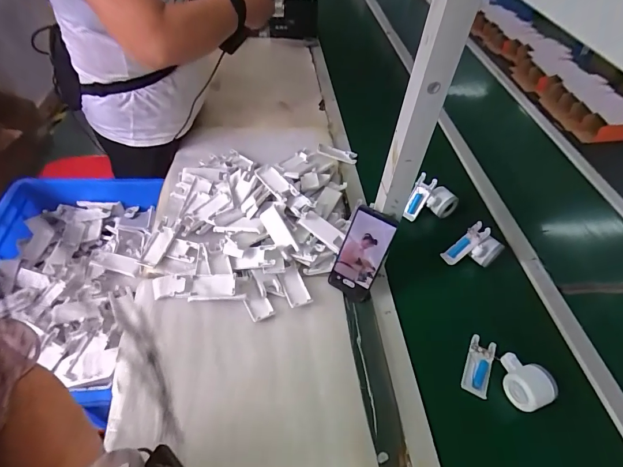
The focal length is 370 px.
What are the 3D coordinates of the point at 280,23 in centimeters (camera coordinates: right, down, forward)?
(-11.0, -74.6, 130.4)

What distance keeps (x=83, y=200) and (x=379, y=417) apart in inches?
31.88

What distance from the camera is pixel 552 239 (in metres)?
2.237

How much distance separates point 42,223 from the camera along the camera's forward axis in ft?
2.823

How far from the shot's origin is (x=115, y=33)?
74.5cm

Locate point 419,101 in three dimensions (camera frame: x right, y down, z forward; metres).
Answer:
(0.144, -0.176, 0.486)

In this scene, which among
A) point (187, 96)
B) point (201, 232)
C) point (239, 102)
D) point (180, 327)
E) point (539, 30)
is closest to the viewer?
point (180, 327)

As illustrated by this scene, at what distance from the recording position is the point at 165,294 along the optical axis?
62.4cm

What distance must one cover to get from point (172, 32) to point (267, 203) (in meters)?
0.360

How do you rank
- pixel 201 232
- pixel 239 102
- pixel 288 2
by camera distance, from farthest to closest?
pixel 288 2 > pixel 239 102 > pixel 201 232

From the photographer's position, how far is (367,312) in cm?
65.8

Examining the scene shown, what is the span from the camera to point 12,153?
149.5 centimetres

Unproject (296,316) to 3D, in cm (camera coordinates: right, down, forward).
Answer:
(-2.6, 14.4, 63.5)

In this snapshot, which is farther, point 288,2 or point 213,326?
point 288,2

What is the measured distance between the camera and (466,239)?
0.734 metres

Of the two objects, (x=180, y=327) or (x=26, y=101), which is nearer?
(x=180, y=327)

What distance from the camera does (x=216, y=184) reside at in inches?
30.29

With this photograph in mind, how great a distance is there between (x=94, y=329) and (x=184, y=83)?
0.505 meters

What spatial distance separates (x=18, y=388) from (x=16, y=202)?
2.367 feet

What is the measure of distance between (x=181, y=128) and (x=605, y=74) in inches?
57.20

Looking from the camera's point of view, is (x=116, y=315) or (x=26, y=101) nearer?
(x=116, y=315)

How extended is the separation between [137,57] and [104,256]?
1.367ft

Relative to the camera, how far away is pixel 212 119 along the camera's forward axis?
3.701 feet
